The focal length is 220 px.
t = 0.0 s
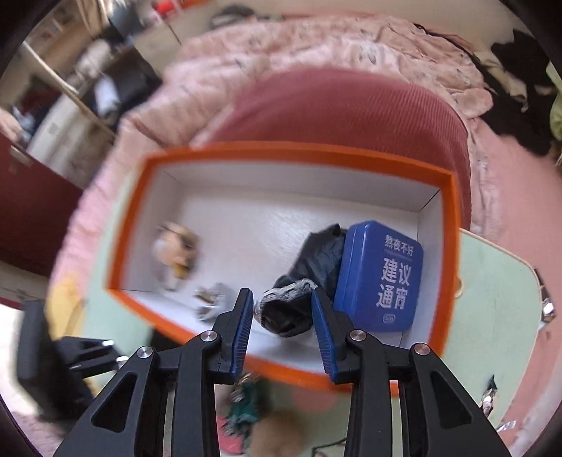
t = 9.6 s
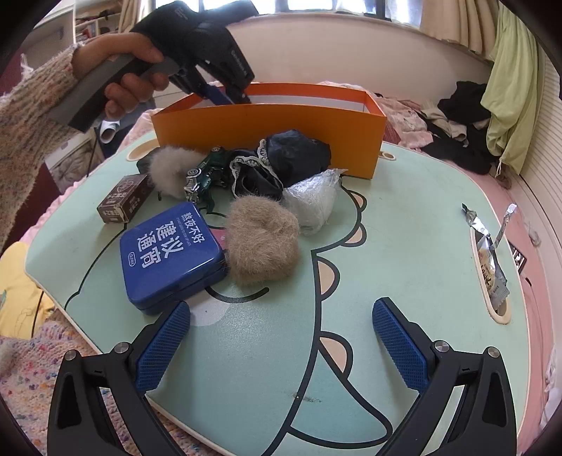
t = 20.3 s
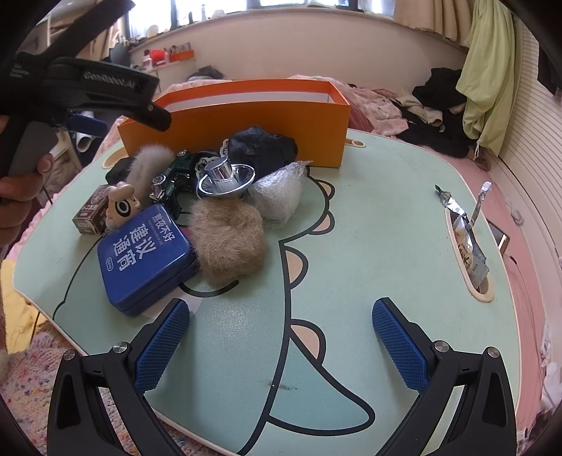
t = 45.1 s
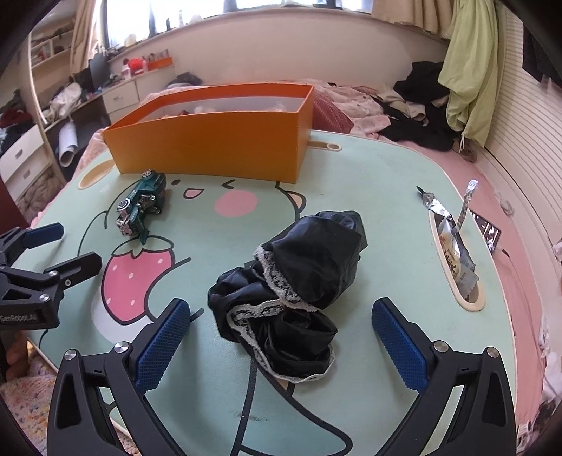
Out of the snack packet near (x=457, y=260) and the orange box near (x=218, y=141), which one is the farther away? The orange box is deeper.
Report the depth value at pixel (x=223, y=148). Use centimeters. It's roughly 17.4 centimeters from the lens.
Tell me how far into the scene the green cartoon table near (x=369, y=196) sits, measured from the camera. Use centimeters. It's about 18.3 centimeters away.
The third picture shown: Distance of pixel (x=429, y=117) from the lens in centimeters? I'd say 80.4 centimeters.
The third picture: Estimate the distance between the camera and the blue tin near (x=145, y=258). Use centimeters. 11.2 centimeters, roughly.
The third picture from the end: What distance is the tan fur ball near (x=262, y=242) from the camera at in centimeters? Approximately 11.2 centimeters.
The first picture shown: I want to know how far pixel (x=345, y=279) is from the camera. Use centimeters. I'd estimate 11.7 centimeters.
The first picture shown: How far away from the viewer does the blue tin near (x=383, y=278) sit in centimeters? Its depth is about 11.3 centimeters.
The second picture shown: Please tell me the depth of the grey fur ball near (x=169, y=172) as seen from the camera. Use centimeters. Somewhere near 15.8 centimeters.
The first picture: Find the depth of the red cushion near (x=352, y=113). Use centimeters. Estimated at 16.9 centimeters.
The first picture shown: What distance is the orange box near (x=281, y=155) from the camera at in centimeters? It's 14.5 centimeters away.
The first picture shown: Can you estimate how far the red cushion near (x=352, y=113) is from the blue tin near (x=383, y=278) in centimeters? I'd say 15.0 centimeters.
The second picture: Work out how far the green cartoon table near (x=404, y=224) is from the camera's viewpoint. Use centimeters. 16.0 centimeters, roughly.
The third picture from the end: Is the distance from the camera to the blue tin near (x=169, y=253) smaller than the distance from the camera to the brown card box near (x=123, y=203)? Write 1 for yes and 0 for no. 1
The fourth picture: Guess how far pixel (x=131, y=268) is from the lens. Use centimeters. 13.2 centimeters from the camera.
